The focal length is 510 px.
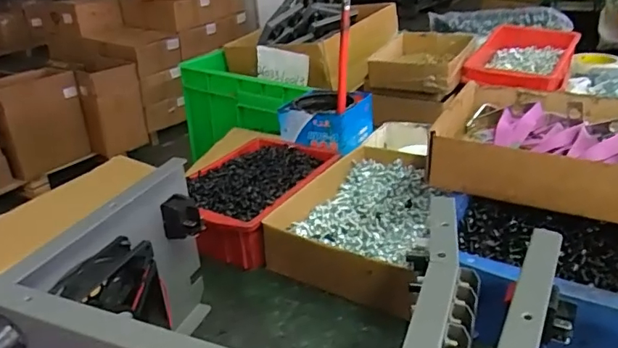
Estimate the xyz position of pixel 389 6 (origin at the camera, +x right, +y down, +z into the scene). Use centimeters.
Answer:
(22.6, -46.8, 142.7)

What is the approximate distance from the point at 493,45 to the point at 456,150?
555mm

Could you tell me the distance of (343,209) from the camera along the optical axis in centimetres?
57.0

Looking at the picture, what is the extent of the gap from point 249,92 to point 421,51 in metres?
0.365

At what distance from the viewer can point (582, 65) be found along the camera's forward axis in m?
1.158

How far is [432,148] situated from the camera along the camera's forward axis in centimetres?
46.6

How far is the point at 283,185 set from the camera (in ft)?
1.804

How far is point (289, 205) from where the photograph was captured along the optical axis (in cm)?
52.4

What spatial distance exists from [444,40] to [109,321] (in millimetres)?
838

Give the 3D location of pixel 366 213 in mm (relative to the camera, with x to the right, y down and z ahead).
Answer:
(63, 43, 560)

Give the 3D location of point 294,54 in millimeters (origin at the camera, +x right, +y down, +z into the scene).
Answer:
(-33, -276, 1173)

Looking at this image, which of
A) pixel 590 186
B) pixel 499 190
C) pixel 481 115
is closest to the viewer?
pixel 590 186

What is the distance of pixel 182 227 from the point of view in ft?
1.325

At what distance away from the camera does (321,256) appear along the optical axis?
1.519 ft

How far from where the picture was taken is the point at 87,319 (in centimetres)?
24.0

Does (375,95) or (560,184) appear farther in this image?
(375,95)

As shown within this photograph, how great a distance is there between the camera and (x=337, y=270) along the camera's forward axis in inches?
18.07

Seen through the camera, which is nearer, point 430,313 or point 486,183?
point 430,313

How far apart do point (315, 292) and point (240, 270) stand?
0.088 meters

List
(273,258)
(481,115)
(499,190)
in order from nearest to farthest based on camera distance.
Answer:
(499,190) < (273,258) < (481,115)

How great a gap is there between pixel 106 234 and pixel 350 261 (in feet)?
0.665

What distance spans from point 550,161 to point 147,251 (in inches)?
12.64
